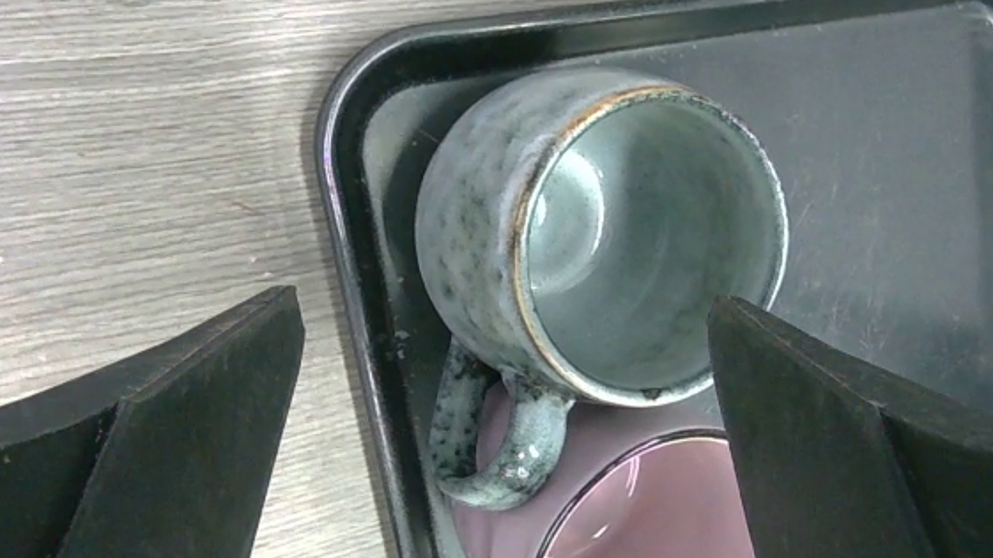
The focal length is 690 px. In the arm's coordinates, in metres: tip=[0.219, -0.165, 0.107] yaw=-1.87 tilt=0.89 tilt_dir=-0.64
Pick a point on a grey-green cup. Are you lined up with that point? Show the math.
Grey-green cup: at (597, 201)
Spot straight below the gripper: (475, 292)
Offset right in the image ≈ 0.067 m
Offset up in the image ≈ 0.021 m
Image right, in the arm's axes = (cos(yaw), sin(yaw)) = (cos(-1.87), sin(-1.87)) = (-0.295, -0.956)
Image up, in the arm's axes = (-sin(yaw), cos(yaw)) = (0.956, -0.295)
Move = offset right * image right + offset up * image up = 0.067 * (-0.295, -0.956) + 0.021 * (0.956, -0.295) = (0.000, -0.070) m
Goal = tip + move = (0.219, -0.165) + (0.000, -0.070) = (0.219, -0.235) m
Distance to move = sqrt(0.000^2 + (-0.070)^2) = 0.070 m
Lined up (within 0.02 m)? 0.070 >= 0.02, so no
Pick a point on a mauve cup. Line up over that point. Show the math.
Mauve cup: at (629, 551)
Spot straight below the gripper: (475, 292)
Offset right in the image ≈ 0.075 m
Offset up in the image ≈ -0.104 m
Image right, in the arm's axes = (cos(yaw), sin(yaw)) = (cos(-1.87), sin(-1.87)) = (-0.295, -0.956)
Image up, in the arm's axes = (-sin(yaw), cos(yaw)) = (0.956, -0.295)
Move = offset right * image right + offset up * image up = 0.075 * (-0.295, -0.956) + (-0.104) * (0.956, -0.295) = (-0.122, -0.041) m
Goal = tip + move = (0.219, -0.165) + (-0.122, -0.041) = (0.097, -0.206) m
Distance to move = sqrt((-0.122)^2 + (-0.041)^2) = 0.129 m
Lined up before moving (within 0.02 m)? 0.129 >= 0.02, so no
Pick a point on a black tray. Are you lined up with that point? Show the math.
Black tray: at (908, 103)
Spot straight below the gripper: (475, 292)
Offset right in the image ≈ 0.231 m
Offset up in the image ≈ 0.065 m
Image right, in the arm's axes = (cos(yaw), sin(yaw)) = (cos(-1.87), sin(-1.87)) = (-0.295, -0.956)
Image up, in the arm's axes = (-sin(yaw), cos(yaw)) = (0.956, -0.295)
Move = offset right * image right + offset up * image up = 0.231 * (-0.295, -0.956) + 0.065 * (0.956, -0.295) = (-0.006, -0.240) m
Goal = tip + move = (0.219, -0.165) + (-0.006, -0.240) = (0.213, -0.405) m
Distance to move = sqrt((-0.006)^2 + (-0.240)^2) = 0.240 m
Lined up (within 0.02 m)? 0.240 >= 0.02, so no
